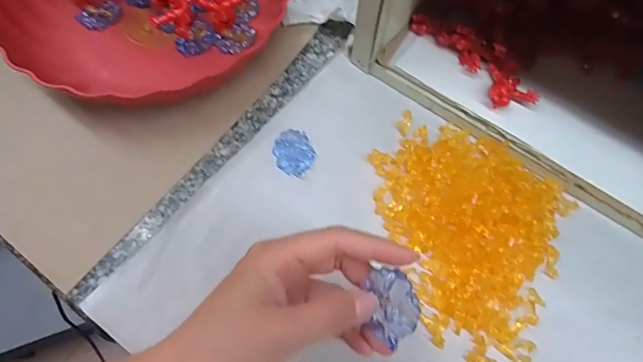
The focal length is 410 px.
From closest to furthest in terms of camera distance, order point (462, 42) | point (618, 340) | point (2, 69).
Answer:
point (618, 340), point (462, 42), point (2, 69)

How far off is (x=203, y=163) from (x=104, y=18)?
0.573ft

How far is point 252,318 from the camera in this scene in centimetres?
19.5

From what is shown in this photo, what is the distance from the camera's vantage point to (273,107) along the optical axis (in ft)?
1.124

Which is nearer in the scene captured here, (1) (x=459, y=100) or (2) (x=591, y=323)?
(2) (x=591, y=323)

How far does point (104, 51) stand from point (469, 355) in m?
0.372

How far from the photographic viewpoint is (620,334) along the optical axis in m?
0.279

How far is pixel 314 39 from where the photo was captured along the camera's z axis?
1.219 feet

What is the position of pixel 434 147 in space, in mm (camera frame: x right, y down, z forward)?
(88, -26, 325)

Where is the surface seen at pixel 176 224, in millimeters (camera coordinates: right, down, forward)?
(-105, 31, 298)

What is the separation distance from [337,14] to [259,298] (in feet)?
0.809

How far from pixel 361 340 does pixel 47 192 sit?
70.2cm

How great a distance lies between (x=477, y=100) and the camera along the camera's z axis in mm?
328

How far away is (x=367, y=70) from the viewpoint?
0.358m

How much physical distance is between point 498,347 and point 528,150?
146 millimetres

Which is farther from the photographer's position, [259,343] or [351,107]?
[351,107]

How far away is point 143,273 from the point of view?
11.28 inches

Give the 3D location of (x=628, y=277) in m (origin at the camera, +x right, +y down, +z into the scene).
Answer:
(0.217, 0.068, 0.295)

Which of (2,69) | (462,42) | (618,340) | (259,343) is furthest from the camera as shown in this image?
(2,69)

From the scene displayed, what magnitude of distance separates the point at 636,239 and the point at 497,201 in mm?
105

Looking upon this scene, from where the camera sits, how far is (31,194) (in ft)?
2.286

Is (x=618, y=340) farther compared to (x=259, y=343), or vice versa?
(x=618, y=340)

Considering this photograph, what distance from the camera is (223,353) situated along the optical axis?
191 millimetres
